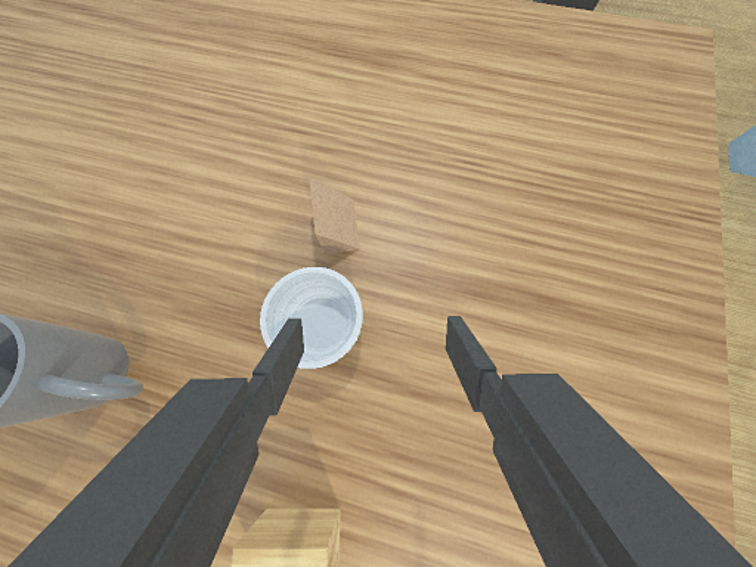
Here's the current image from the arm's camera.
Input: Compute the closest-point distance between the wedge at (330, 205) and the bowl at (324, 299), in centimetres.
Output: 3 cm
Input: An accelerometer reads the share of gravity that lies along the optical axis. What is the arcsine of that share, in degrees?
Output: 74°
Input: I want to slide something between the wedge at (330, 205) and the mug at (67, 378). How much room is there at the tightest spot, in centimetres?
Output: 18 cm
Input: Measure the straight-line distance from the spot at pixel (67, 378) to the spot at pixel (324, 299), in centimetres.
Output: 19 cm
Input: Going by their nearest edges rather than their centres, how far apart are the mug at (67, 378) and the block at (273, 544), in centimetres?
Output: 13 cm
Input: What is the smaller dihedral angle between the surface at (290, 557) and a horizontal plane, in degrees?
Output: 1°
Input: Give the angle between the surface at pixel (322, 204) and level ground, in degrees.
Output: 53°
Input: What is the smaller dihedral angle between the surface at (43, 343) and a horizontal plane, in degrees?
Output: 87°
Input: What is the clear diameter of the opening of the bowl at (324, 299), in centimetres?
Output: 7 cm
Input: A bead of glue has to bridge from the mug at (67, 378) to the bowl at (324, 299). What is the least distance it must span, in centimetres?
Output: 10 cm
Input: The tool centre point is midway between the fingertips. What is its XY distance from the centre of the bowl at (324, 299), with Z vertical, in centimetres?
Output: 6 cm
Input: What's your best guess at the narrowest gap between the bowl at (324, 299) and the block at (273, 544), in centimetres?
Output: 10 cm
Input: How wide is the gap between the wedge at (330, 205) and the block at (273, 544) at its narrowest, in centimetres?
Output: 21 cm
